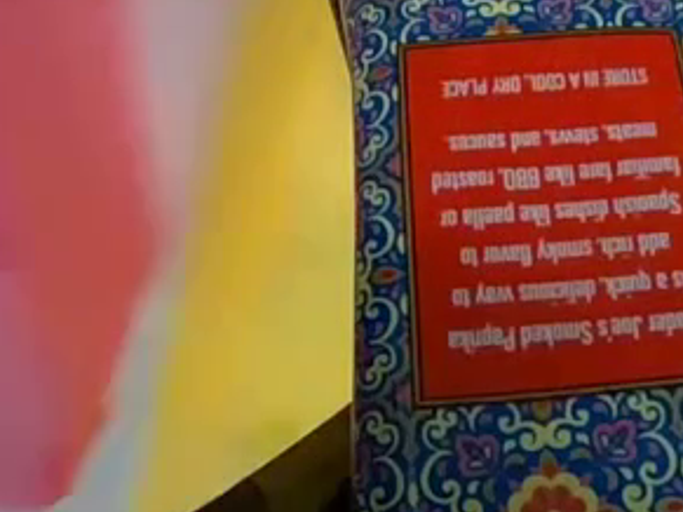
1. How far does point (x=660, y=217) lie from the point of view of this shot?
(1) 2.9 inches
(2) 2.0 inches
(3) 4.4 inches
(4) 1.3 inches
1
2. How far back from the lens is the red boxy tin at (x=555, y=259)?
(1) 1.8 inches
(2) 4.9 inches
(3) 3.0 inches
(4) 1.1 inches
3
3. What's the depth to point (x=602, y=254)?
(1) 4.9 inches
(2) 14.2 inches
(3) 8.4 inches
(4) 2.9 inches
4
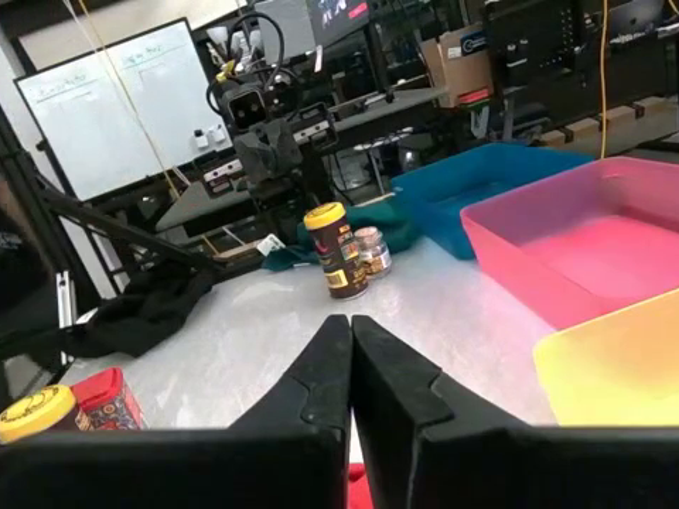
4. How far does point (x=432, y=139) lie from the point of view of this shot?
(1) 490.3 inches
(2) 52.3 inches
(3) 232.4 inches
(4) 110.2 inches
4
5. How far back from the lens is the small pale jar at (x=372, y=250)?
(1) 23.0 inches
(2) 33.0 inches
(3) 47.4 inches
1
6. What's the depth to the yellow-lidded jar at (x=330, y=246)?
(1) 39.3 inches
(2) 6.0 inches
(3) 11.2 inches
(4) 21.0 inches
4
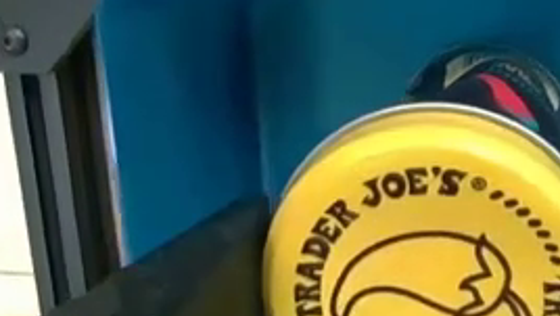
7. How far does point (x=500, y=277) lie from the point of view of this shot?
(1) 2.3 inches
(2) 3.4 inches
2
8. How far back from the lens is point (x=3, y=212)?
(1) 1.2 inches
(2) 10.4 inches
(3) 5.1 inches
(4) 2.4 inches
2
9. What's the depth to point (x=120, y=277)?
(1) 3.1 inches
(2) 6.3 inches
1
